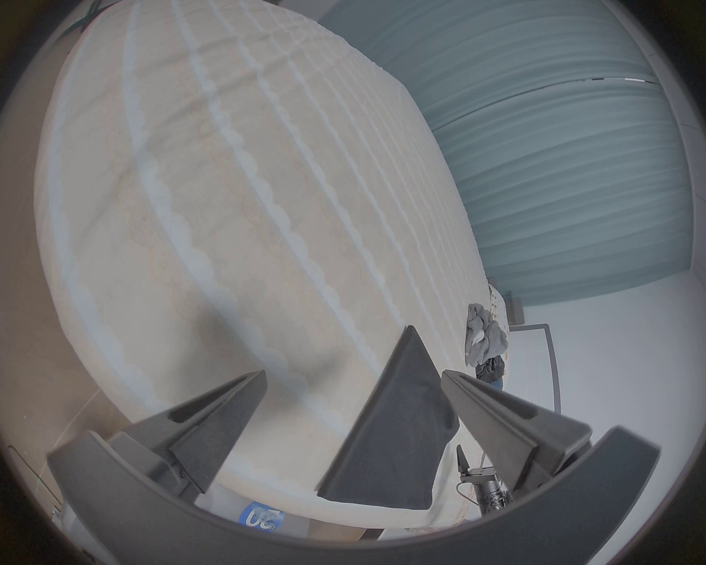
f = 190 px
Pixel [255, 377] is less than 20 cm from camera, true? Yes.
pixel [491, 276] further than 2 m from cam No.
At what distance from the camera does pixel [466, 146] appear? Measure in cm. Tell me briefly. The distance from the camera to pixel [466, 146] is 104.5 cm.
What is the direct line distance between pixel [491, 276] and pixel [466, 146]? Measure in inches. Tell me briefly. The distance separating pixel [491, 276] and pixel [466, 146] is roughly 44.1 in.
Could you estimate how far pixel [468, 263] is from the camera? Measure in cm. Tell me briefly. Along the camera's viewing axis, pixel [468, 263] is 74.1 cm out.
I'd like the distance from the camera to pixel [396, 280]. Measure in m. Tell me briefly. From the lens, pixel [396, 280] is about 0.268 m away.
